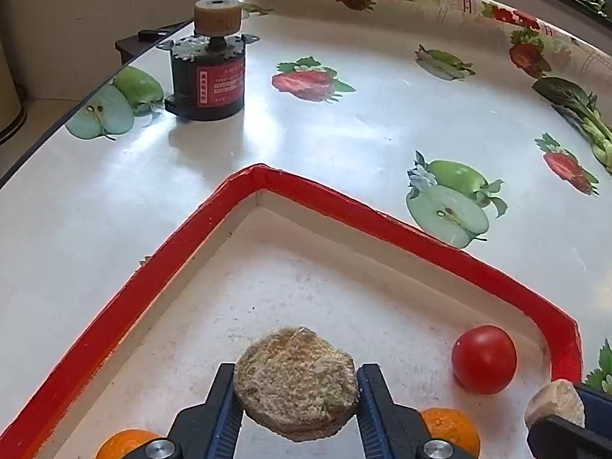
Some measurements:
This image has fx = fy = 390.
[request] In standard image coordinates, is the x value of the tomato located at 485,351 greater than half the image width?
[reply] yes
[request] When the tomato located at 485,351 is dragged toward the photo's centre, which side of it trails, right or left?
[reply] right
